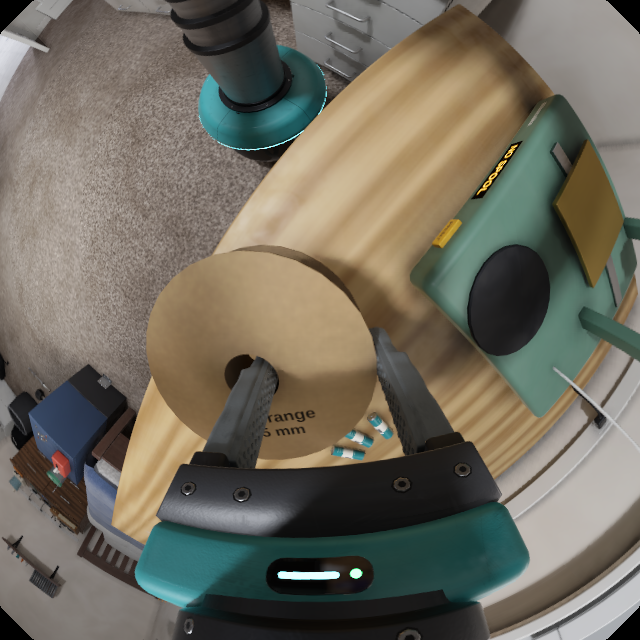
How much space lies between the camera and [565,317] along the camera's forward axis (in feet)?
0.703

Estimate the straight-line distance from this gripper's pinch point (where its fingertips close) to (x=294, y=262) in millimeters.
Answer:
68

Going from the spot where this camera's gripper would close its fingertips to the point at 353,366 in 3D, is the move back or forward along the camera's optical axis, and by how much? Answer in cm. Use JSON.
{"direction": "back", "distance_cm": 3.2}

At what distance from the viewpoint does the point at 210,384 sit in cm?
14.1

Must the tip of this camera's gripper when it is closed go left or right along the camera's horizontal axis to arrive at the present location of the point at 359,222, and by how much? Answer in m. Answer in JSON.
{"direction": "right", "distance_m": 0.037}

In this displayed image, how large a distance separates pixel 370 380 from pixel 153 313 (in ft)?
0.421

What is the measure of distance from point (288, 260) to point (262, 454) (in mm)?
131

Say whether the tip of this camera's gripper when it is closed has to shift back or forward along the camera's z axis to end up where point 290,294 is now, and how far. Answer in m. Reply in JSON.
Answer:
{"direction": "back", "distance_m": 0.045}

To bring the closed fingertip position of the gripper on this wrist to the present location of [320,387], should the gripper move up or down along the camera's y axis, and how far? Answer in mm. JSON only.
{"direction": "down", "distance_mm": 21}

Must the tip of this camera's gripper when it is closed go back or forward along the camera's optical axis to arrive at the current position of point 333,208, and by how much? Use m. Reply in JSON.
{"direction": "forward", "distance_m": 0.072}

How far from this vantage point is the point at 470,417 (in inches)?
13.12

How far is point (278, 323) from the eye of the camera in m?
0.127

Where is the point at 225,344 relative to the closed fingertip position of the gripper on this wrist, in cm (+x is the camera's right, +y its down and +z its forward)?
(-5.3, -0.3, -3.6)

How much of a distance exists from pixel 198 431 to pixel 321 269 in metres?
0.139

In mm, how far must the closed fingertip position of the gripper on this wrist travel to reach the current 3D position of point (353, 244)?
129

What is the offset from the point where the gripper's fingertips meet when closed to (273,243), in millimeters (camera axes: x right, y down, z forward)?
(-50, -94, 84)

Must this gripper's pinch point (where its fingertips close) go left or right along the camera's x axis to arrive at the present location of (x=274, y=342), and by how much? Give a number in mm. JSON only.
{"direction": "left", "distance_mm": 26}

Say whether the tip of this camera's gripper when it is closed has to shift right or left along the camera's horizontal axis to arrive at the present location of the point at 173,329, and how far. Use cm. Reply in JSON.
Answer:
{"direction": "left", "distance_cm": 8.5}

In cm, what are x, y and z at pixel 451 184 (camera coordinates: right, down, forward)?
(14.1, -14.6, 22.7)

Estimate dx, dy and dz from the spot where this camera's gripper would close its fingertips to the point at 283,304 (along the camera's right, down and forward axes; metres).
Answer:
(-0.020, -0.024, -0.043)
